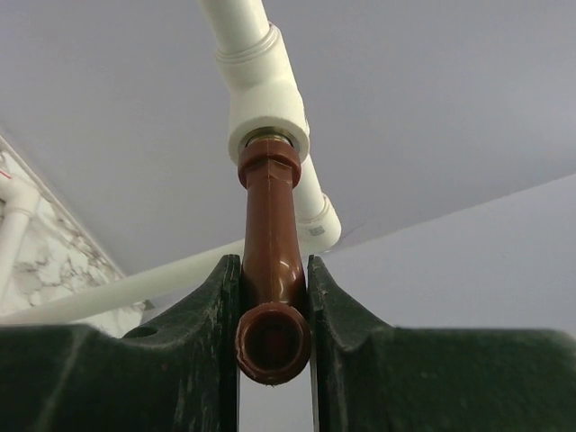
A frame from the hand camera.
Measured from the fingertips, the brown faucet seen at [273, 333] is 2.1 in away.
